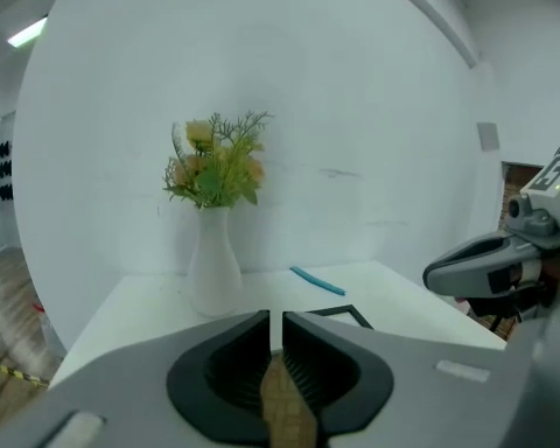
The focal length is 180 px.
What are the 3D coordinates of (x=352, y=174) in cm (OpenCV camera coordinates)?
(21.2, -14.5, 48.6)

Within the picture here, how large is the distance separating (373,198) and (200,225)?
51.5 cm

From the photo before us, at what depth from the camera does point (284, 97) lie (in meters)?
0.378

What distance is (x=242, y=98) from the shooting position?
35.1cm

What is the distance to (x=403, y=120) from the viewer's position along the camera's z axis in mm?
508

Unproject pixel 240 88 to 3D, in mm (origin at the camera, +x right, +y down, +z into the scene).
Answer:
(-87, -313, 343)

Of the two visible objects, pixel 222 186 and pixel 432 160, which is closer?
pixel 222 186

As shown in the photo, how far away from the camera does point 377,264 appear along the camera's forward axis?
0.566 m

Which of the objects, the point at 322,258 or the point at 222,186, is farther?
the point at 322,258

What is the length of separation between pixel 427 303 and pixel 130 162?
0.784 m

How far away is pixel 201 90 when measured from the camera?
0.318m

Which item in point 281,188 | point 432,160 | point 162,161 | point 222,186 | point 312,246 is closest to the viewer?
point 222,186

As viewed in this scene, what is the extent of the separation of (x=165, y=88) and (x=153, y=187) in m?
0.226

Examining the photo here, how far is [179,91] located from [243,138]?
0.254 meters

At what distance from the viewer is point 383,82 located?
451 millimetres

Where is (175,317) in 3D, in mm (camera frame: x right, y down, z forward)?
(-187, 168, 262)

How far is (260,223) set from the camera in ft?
1.415

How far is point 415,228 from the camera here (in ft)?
2.129

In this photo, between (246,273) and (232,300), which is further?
(246,273)

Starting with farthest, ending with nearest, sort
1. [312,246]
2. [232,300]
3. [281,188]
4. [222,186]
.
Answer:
1. [312,246]
2. [281,188]
3. [232,300]
4. [222,186]

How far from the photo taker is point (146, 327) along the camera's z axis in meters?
0.225

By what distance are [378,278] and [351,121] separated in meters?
0.459

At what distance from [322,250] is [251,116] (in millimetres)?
403
